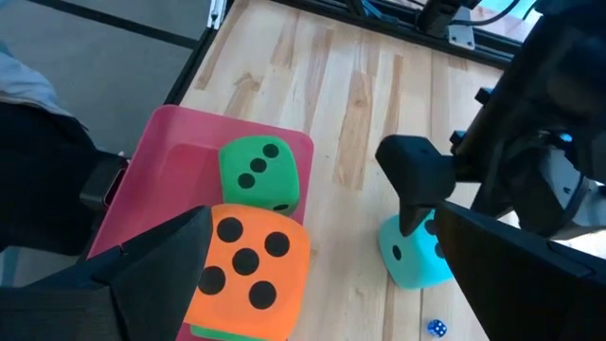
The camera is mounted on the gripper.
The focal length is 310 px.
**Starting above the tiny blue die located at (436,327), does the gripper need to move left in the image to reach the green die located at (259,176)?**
yes

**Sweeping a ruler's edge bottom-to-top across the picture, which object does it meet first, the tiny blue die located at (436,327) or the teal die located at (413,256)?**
the tiny blue die

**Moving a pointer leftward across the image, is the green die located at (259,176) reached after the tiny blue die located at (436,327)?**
yes

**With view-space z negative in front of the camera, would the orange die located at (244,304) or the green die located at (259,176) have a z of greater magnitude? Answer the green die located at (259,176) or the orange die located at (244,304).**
the green die

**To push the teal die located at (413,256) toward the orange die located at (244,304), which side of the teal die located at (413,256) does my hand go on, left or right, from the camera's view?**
right

